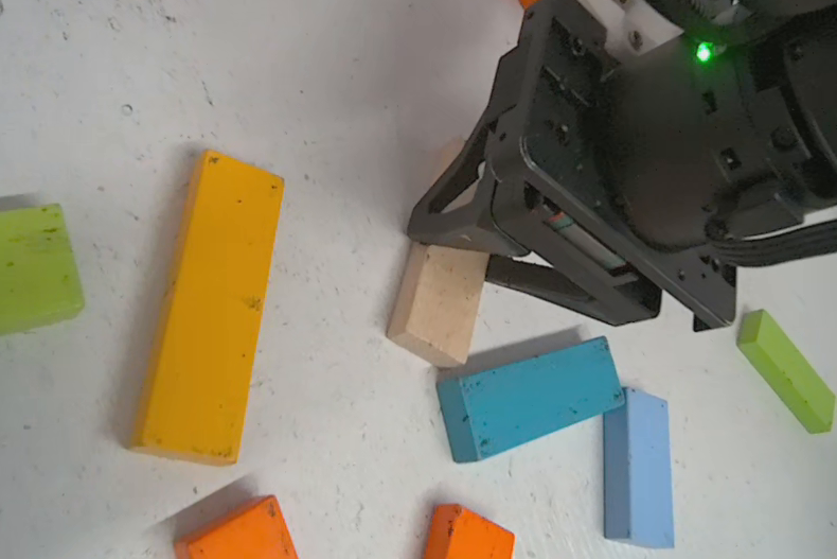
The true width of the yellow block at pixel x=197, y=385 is 3.0 centimetres.
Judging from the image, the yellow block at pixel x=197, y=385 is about 8.9 centimetres long.
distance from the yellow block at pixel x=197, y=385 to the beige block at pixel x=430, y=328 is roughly 9.4 centimetres
